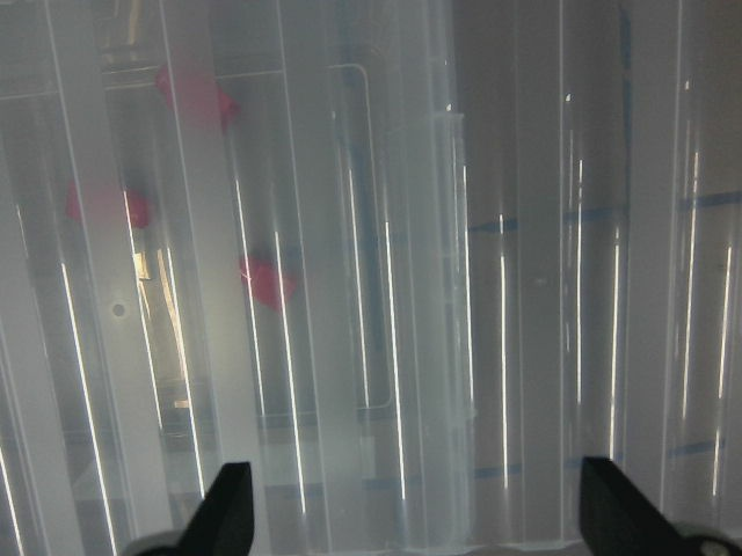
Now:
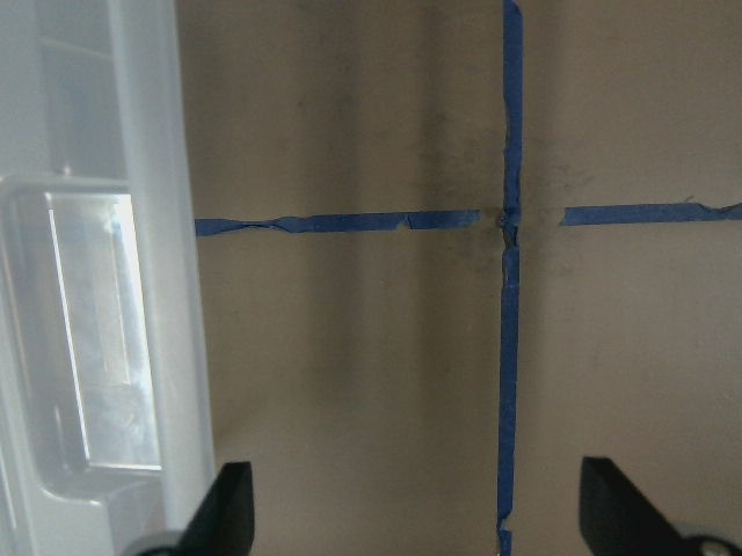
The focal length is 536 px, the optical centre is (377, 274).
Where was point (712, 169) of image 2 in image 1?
out of view
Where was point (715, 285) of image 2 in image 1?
out of view
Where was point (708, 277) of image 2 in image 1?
out of view
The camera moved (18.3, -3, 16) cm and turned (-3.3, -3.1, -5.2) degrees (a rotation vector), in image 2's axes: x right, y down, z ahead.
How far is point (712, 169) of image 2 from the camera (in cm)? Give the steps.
In image 1: out of view, so can't triangulate
Depth by eye ~ 28.8 cm
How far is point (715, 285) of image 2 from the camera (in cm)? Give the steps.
In image 1: out of view, so can't triangulate
Depth by eye ~ 30.3 cm
